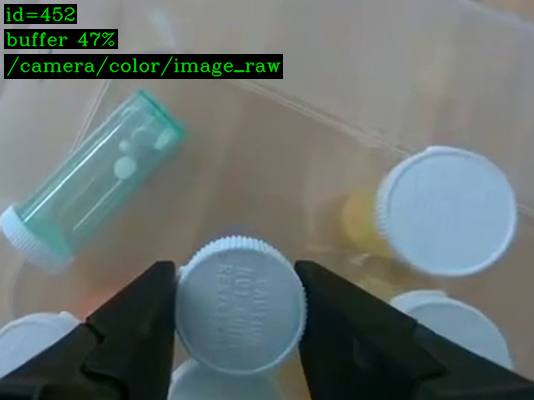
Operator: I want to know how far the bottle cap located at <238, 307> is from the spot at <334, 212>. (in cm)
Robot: 8.0 cm
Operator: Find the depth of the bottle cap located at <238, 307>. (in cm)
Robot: Roughly 9.6 cm from the viewpoint.
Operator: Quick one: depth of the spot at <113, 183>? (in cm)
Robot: Approximately 15.8 cm.
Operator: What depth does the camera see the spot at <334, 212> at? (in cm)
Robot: Depth: 16.9 cm.
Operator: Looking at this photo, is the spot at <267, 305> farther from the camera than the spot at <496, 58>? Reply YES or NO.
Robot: NO
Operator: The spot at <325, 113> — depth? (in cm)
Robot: I'd say 17.1 cm.
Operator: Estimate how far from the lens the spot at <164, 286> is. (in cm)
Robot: Somewhere near 8.8 cm.
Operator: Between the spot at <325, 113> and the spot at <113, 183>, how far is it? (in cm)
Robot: Close to 7.6 cm.
